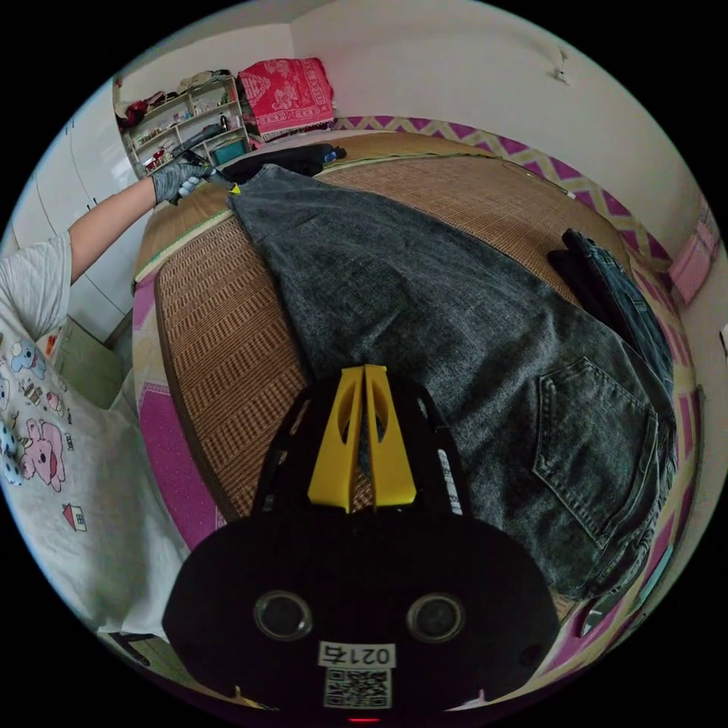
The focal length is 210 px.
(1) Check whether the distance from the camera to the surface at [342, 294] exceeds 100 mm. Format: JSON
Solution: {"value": true}
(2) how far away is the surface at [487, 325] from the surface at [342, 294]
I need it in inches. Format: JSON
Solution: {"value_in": 8.0}
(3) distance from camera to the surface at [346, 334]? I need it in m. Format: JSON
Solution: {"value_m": 0.258}
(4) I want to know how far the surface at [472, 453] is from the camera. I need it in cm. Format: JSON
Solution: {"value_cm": 19.1}
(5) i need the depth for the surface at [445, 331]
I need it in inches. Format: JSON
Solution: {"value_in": 9.9}
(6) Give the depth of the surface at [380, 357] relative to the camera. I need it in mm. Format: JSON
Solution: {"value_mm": 240}
